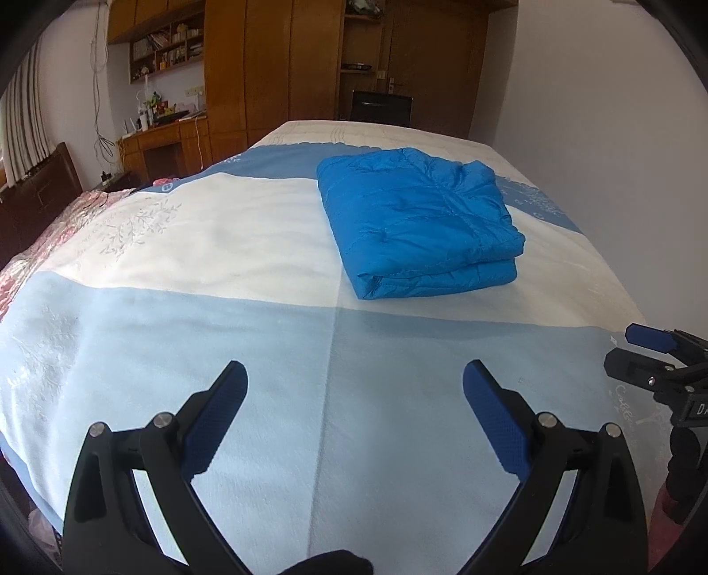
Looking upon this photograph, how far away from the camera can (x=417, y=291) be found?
29.0cm

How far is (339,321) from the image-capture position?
27.3 centimetres

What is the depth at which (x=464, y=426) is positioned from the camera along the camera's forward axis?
199mm

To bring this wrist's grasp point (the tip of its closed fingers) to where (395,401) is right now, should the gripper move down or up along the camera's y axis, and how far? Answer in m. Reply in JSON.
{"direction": "down", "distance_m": 0.060}

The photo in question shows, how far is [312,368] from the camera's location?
23.4cm

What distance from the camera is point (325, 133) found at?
0.840 meters

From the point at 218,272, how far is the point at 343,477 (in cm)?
27.3

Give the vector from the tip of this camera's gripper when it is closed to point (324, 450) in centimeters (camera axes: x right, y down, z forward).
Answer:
(-2.4, 8.8, 5.2)

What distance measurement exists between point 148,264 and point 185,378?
215mm

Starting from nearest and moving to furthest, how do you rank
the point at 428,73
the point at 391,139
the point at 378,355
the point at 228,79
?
the point at 378,355
the point at 391,139
the point at 228,79
the point at 428,73

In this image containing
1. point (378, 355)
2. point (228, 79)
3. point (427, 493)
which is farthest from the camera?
point (228, 79)

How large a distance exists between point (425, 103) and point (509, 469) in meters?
2.946

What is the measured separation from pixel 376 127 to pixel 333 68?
1113 mm

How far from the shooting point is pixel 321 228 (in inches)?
15.33

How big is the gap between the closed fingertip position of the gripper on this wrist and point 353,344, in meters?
0.126

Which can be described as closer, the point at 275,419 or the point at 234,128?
the point at 275,419

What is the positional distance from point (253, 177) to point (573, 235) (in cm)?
77.4

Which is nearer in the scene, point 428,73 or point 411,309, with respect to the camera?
point 411,309

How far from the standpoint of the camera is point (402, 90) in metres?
2.082

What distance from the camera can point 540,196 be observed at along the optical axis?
671mm

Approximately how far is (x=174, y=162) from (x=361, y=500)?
2.900m

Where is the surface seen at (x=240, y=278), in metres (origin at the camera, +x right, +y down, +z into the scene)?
(-0.139, -0.016, 0.306)

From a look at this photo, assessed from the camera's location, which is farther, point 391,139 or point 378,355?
point 391,139

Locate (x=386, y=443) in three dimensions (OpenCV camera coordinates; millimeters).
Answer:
(24, 121, 189)

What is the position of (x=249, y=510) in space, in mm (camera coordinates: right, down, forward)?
(-79, 161, 138)

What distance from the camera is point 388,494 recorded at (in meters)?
0.158

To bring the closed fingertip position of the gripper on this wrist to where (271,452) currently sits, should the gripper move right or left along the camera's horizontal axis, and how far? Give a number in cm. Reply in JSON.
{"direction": "left", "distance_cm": 6.5}
